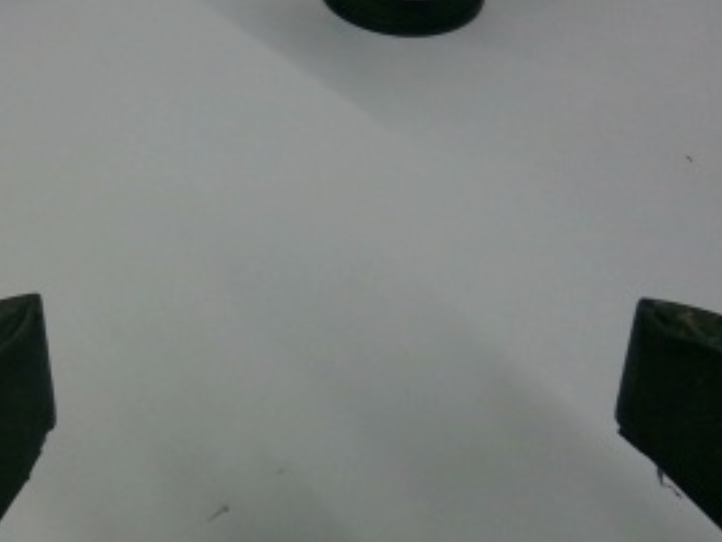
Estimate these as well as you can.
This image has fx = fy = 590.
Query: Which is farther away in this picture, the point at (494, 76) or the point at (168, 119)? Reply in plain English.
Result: The point at (494, 76) is the farther one.
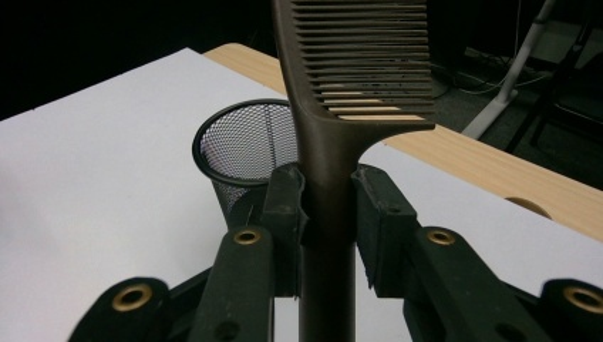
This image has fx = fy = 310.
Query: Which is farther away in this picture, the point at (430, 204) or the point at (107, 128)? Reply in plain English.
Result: The point at (107, 128) is the farther one.
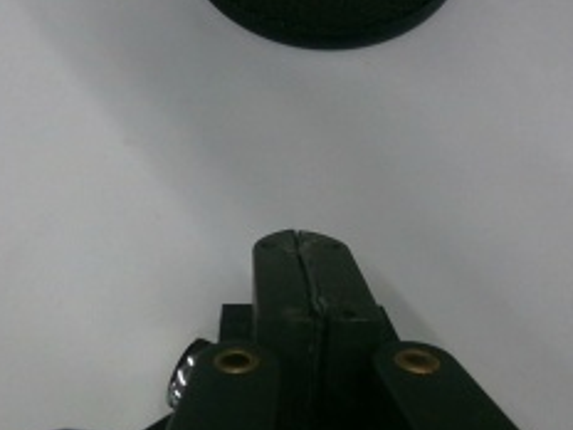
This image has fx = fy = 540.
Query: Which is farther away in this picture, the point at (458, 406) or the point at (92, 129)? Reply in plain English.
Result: The point at (92, 129) is the farther one.
